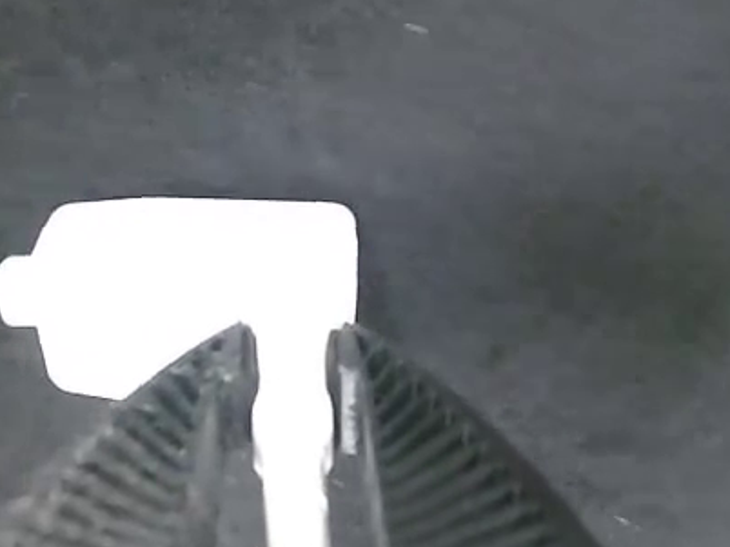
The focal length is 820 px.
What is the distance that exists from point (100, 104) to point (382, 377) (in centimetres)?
6.1

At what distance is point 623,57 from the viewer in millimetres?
122

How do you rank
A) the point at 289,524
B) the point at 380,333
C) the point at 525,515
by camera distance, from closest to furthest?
the point at 525,515 < the point at 289,524 < the point at 380,333

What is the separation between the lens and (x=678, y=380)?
15.1 cm

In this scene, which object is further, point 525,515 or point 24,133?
point 24,133

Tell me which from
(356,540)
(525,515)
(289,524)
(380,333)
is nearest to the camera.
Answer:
(525,515)

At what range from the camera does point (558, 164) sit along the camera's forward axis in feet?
0.430

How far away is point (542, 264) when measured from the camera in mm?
140

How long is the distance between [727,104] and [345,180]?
2.32 inches

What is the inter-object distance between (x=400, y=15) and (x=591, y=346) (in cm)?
6.7

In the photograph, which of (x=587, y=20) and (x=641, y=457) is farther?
(x=641, y=457)

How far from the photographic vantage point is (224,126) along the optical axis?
0.423 ft

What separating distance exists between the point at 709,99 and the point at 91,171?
0.097 m

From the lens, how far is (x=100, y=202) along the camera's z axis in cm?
13.6

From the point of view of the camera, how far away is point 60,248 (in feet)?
0.438

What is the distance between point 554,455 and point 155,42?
4.10 inches

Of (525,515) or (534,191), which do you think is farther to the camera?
(534,191)

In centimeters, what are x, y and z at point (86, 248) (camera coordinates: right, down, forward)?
(-4.6, -0.4, 13.4)

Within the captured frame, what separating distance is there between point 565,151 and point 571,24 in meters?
0.020

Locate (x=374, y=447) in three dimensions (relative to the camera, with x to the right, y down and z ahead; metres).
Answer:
(0.001, 0.022, 0.105)

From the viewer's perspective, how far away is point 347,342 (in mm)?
126

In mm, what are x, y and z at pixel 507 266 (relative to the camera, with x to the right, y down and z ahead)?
(24, -1, 140)

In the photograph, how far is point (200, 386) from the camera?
11.5cm
